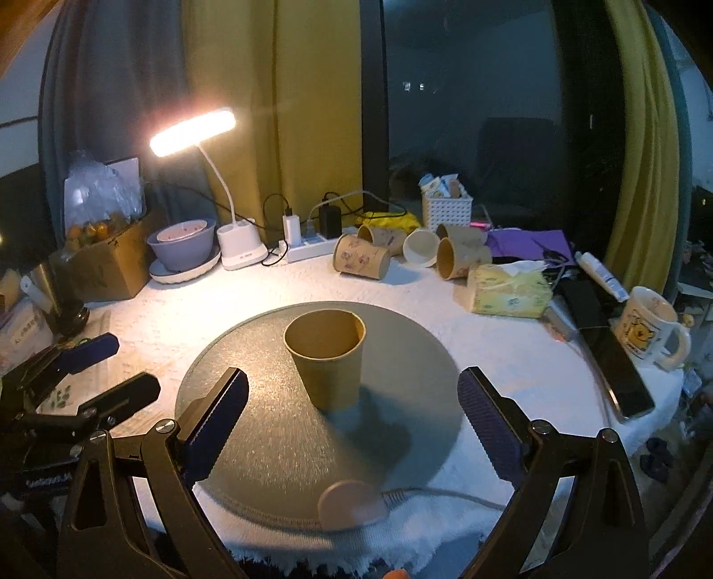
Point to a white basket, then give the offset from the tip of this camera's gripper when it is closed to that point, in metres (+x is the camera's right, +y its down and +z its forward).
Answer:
[445,209], offset (0.188, -0.203, 0.391)

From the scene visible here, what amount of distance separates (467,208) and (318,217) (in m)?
0.319

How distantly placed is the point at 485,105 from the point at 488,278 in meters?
0.599

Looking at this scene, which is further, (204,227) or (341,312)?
(204,227)

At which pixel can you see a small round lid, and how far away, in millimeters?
[350,506], 154 millimeters

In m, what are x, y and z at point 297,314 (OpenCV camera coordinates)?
(-0.080, 0.033, 0.387)

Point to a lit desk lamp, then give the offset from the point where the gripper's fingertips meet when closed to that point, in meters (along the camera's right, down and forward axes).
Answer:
[193, 132], offset (-0.259, -0.294, 0.204)

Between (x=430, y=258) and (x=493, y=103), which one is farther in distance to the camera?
(x=493, y=103)

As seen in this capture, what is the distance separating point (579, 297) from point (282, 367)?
451 millimetres

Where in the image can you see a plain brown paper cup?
(327,358)

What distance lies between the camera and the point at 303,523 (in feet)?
0.484

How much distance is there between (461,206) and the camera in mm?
512

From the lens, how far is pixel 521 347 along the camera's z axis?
0.978ft

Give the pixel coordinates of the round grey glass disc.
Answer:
(267, 445)

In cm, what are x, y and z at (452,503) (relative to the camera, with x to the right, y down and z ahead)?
(7.8, 16.6, 15.6)

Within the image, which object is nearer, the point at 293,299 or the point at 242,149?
the point at 293,299

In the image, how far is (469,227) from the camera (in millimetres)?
505

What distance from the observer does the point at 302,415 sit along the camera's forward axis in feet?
0.786

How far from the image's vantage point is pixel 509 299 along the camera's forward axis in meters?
0.334

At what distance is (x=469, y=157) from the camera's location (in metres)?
0.654

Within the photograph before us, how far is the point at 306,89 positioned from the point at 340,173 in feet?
0.664

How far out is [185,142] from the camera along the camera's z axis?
343 millimetres
